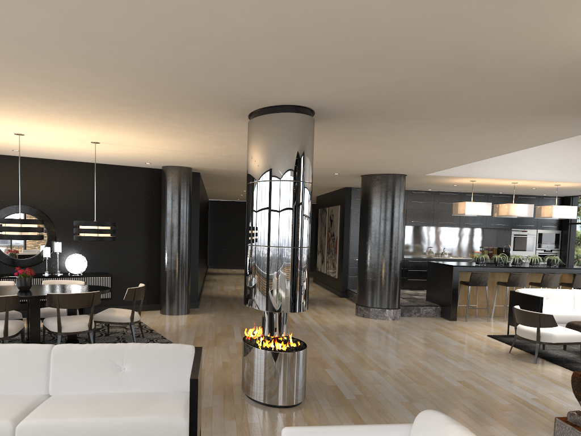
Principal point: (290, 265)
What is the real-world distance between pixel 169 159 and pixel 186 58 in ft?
17.0

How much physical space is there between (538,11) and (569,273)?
869cm

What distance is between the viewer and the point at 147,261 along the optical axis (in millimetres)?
9606

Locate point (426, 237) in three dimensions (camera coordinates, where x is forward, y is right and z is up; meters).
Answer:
(13.37, 3.64, 0.76)

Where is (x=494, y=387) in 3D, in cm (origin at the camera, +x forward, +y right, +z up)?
(546, 222, -132)

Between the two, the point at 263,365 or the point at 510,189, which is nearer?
the point at 263,365

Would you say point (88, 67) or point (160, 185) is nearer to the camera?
point (88, 67)

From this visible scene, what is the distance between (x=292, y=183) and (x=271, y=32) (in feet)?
5.78

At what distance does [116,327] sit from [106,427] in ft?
17.5

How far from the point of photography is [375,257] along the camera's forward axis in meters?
9.47

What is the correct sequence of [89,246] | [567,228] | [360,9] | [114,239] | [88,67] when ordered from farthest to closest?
[567,228] → [89,246] → [114,239] → [88,67] → [360,9]

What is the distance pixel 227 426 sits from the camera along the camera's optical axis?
416 cm

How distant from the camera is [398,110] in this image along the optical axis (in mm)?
4497

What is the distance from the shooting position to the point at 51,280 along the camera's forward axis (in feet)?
24.1

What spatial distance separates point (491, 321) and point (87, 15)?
8979mm

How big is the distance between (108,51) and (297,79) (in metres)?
1.29

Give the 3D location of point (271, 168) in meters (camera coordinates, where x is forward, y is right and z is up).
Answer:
(4.49, -0.17, 0.87)

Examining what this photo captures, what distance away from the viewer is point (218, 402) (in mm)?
4715

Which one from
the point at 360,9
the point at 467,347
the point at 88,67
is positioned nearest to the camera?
the point at 360,9

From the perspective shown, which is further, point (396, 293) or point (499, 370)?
point (396, 293)

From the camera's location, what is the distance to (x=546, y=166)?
9635mm

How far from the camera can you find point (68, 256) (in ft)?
27.8

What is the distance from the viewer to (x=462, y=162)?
757cm
